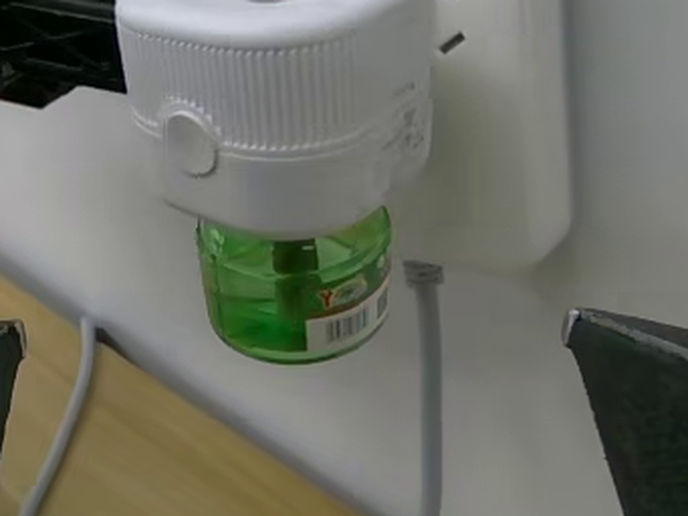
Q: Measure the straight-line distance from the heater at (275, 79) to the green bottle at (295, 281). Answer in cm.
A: About 4.9 cm.
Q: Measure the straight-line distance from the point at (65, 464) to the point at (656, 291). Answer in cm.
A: About 29.7 cm.
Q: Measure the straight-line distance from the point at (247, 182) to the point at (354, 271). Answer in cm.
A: About 3.7 cm.
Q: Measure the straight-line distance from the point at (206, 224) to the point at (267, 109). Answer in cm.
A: About 3.8 cm.
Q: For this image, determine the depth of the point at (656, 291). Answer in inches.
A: About 9.1 in.
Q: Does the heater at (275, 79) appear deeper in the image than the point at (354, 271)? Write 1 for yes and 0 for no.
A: 0
